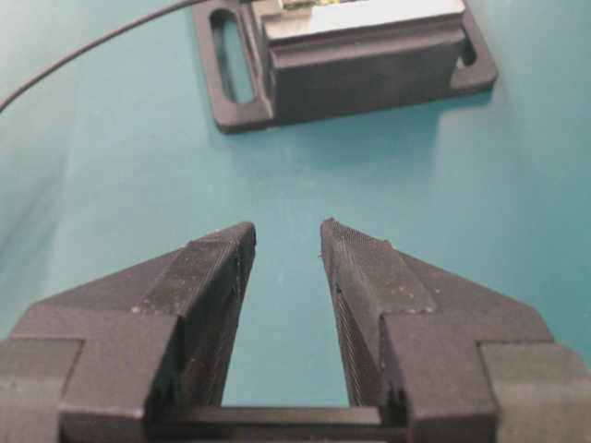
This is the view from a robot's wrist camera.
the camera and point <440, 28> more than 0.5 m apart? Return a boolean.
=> false
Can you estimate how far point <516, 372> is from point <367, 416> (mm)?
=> I get 19 mm.
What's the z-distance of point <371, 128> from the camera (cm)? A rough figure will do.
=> 33 cm or so.
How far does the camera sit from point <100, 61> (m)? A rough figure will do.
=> The depth is 0.36 m.
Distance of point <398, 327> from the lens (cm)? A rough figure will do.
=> Around 8 cm.
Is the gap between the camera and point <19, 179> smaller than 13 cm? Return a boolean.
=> false
